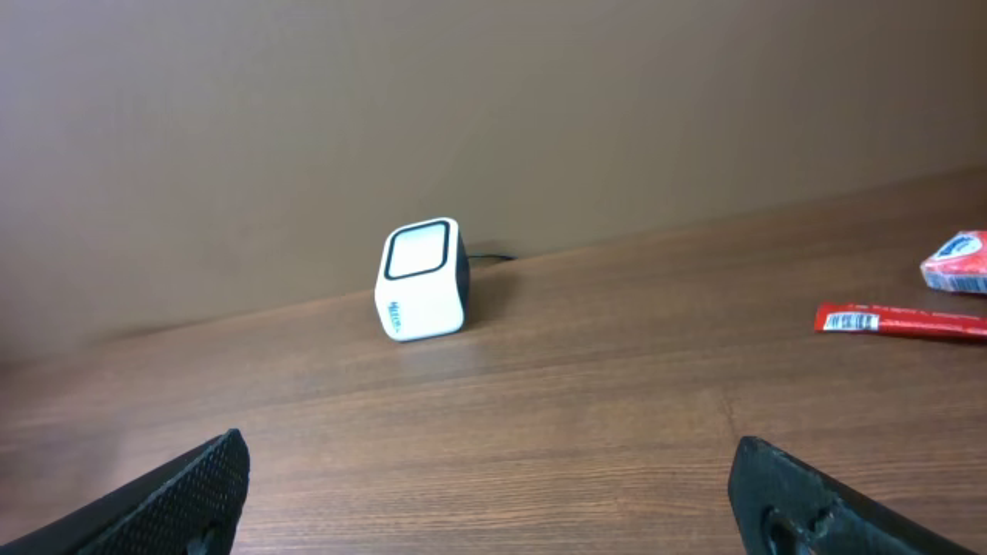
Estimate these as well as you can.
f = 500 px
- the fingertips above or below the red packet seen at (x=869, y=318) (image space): Below
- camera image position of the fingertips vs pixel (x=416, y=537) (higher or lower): Higher
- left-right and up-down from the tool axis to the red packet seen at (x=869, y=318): Right by 28 centimetres, down by 11 centimetres
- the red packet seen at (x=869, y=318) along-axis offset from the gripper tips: 25 centimetres
